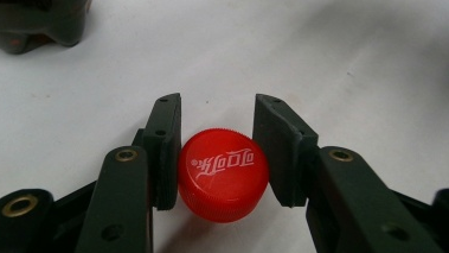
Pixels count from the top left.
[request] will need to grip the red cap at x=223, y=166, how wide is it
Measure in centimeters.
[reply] Approx. 2.7 cm.
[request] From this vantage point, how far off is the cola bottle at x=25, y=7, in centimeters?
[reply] Approx. 10.4 cm.
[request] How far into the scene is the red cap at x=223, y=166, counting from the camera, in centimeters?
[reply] Approx. 7.8 cm.
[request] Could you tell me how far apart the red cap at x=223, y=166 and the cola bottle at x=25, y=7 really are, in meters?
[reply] Approx. 0.102 m.
